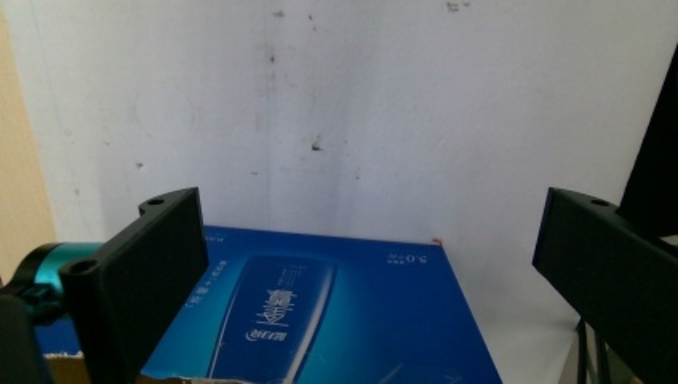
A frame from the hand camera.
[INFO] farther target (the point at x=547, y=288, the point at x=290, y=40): The point at x=547, y=288.
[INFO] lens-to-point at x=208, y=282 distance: 23.2cm.
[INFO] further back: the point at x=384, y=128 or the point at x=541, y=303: The point at x=541, y=303.
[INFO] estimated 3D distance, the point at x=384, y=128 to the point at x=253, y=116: 10.6cm.
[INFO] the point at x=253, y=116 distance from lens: 28.1cm.
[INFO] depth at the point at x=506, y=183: 28.9cm.
